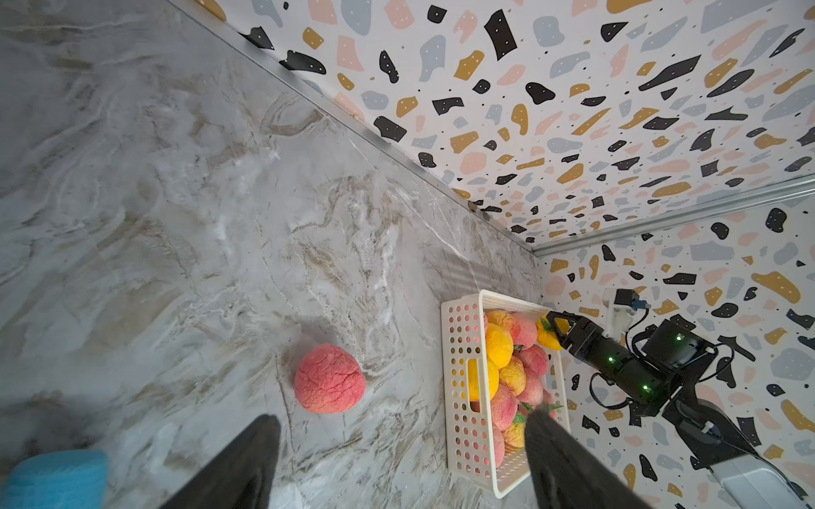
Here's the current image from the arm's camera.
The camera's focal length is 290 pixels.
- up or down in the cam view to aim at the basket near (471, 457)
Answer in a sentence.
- For the jaws to point directly at the basket, the camera frame direction is down.
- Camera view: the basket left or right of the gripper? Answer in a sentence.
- To bring the tool in line with the basket, nudge it right.
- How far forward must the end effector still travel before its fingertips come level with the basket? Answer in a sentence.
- Along where the gripper points, the separation between its tips and the basket is 168 millimetres.
